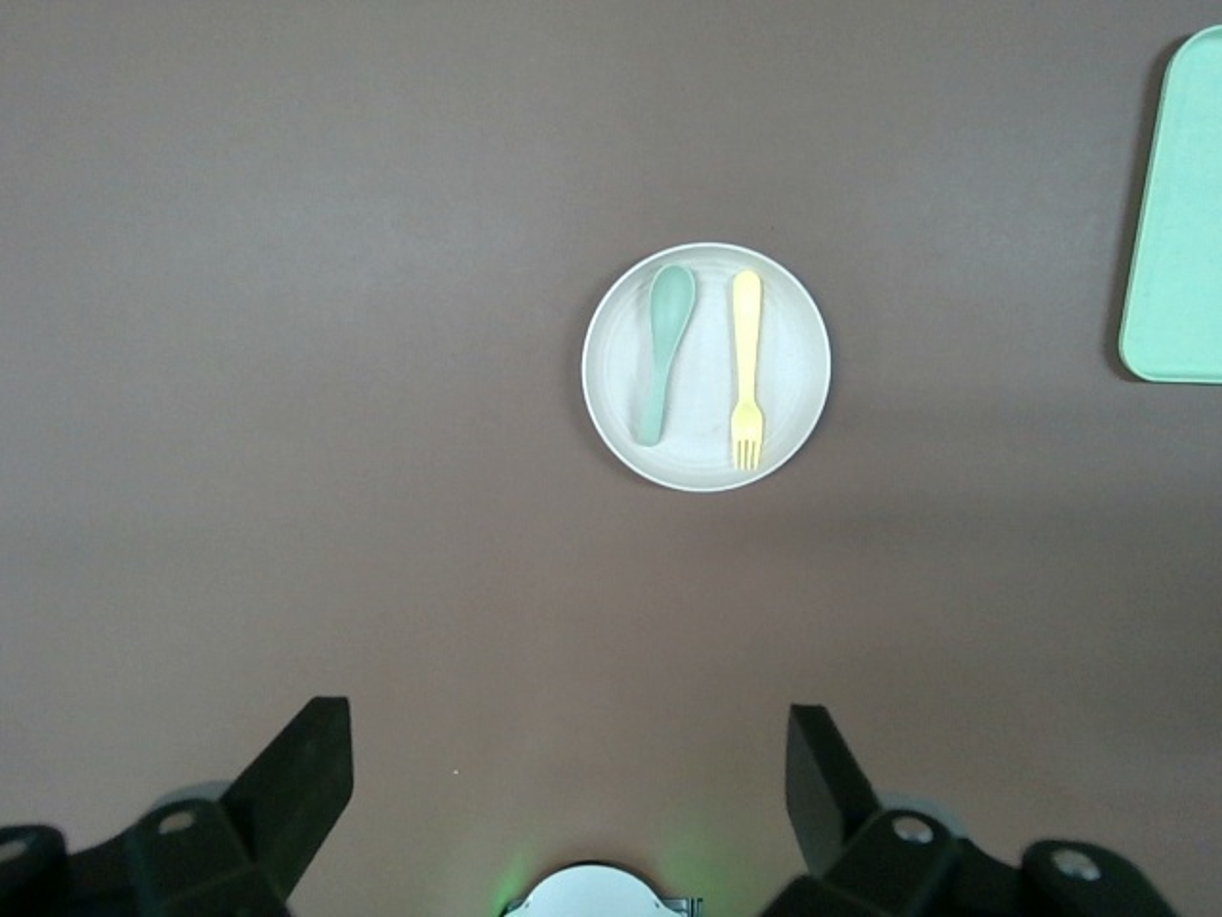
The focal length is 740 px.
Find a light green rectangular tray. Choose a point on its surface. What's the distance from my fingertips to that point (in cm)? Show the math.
Where the fingertips would meet: at (570, 746), depth ≈ 16.4 cm
Light green rectangular tray: at (1173, 213), depth ≈ 58.1 cm
Ahead = object depth - fingertip depth = 58.1 - 16.4 = 41.7 cm
Right of the fingertips ≈ 45.1 cm
Down from the fingertips ≈ -26.3 cm
Straight-line distance = sqrt(ahead^2 + right^2 + down^2) = sqrt(41.7^2 + 45.1^2 + (-26.3)^2) = 66.8 cm
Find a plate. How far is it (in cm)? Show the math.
Position in the image: (701, 430)
Edges: (581, 367), (831, 367)
Apparent span = 831 - 581 = 250 px
True span ≈ 20.4 cm
Depth = focal length * true span / apparent span = 740 * 20.4 / 250 = 60.4 cm
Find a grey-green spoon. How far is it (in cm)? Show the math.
Position in the image: (661, 354)
Edges: (651, 443), (677, 263)
Apparent span = sqrt((677 - 651)^2 + (443 - 263)^2) = 182 px
True span ≈ 14.7 cm
Depth = focal length * true span / apparent span = 740 * 14.7 / 182 = 59.8 cm
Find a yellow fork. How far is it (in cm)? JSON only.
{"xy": [745, 367], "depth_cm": 60.7}
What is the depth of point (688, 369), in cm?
61.6
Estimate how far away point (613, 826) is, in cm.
70.5
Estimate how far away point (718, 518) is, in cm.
64.6
